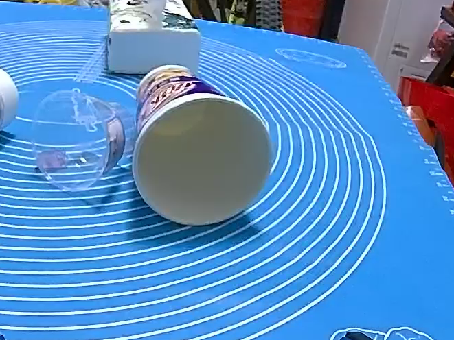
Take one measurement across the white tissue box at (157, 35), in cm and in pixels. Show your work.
Actual size ≈ 8.9 cm
Opposite edges: (108, 33), (200, 38)
Size in the image = √((200 − 108)² + (38 − 33)²) = 92 px
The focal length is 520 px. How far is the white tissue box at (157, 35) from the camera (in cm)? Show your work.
Depth = focal length × actual size ÷ size in the image = 520 × 8.9 ÷ 92 = 50.3 cm
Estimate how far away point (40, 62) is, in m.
0.512
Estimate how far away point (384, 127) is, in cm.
47.3
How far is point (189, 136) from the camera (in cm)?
28.5
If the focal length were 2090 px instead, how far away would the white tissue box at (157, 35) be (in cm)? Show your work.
Depth = focal length × actual size ÷ size in the image = 2090 × 8.9 ÷ 92 = 202.2 cm
